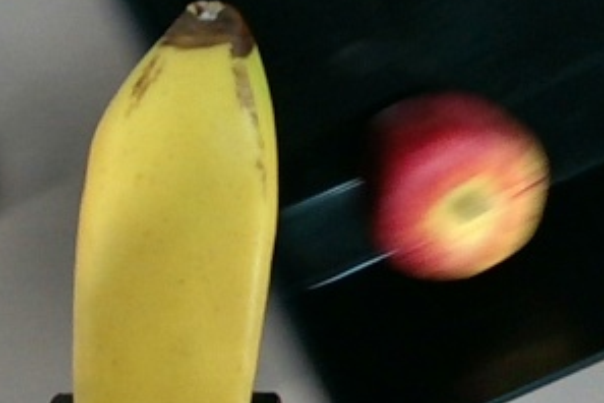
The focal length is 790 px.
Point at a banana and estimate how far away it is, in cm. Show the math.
Location: (179, 184)
Endpoints: (75, 304), (264, 319)
Size in the image = √((264 - 75)² + (319 - 304)²) = 190 px
Real size ≈ 3.2 cm
Distance = focal length × real size / size in the image = 790 × 3.2 / 190 = 13.3 cm
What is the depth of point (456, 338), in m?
0.331
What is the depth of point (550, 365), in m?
0.302
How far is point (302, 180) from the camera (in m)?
0.359
